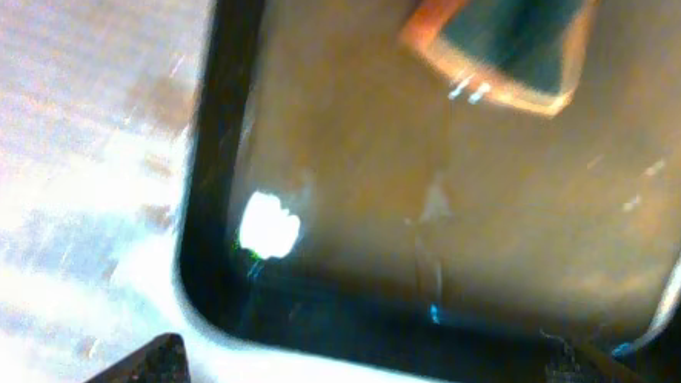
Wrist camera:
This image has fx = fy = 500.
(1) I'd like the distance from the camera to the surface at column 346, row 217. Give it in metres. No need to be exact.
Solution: 0.18 m.
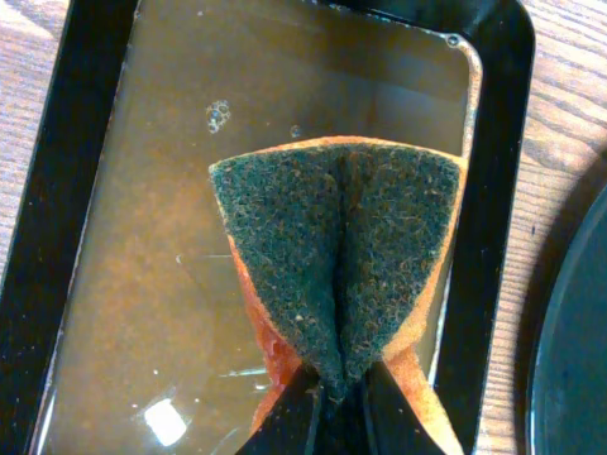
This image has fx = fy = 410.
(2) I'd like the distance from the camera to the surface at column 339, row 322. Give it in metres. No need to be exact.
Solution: 0.08 m.
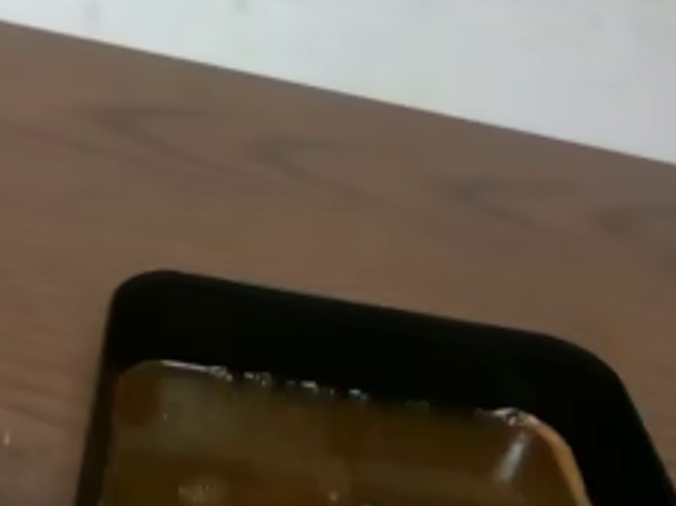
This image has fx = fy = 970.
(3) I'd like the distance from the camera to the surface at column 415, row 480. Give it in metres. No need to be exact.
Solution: 0.34 m.
